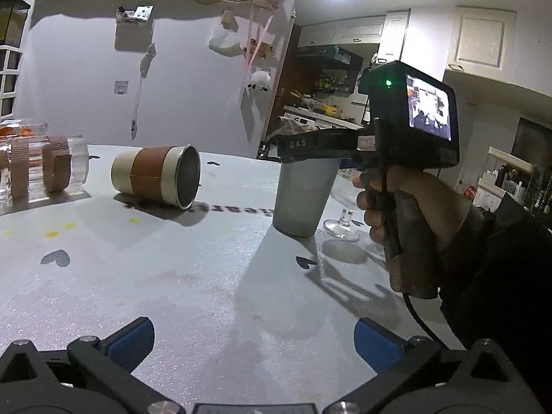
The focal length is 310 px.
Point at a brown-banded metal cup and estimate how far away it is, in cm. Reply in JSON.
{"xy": [156, 179], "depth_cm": 34.3}
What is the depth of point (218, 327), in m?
0.215
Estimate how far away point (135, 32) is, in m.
0.925
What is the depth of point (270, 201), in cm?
49.6
